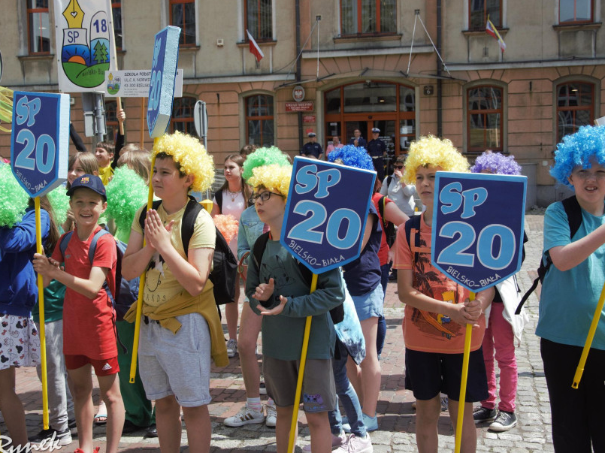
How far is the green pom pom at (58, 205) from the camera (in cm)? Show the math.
Opposite edges: (53, 189), (64, 222)
Physical size ≈ 24.1 cm
Apparent size = sqrt((64 - 53)^2 + (222 - 189)^2) = 35 px
Focal length ≈ 650 px
Distance = focal length * physical size / apparent size = 650 * 24.1 / 35 = 447.6 cm
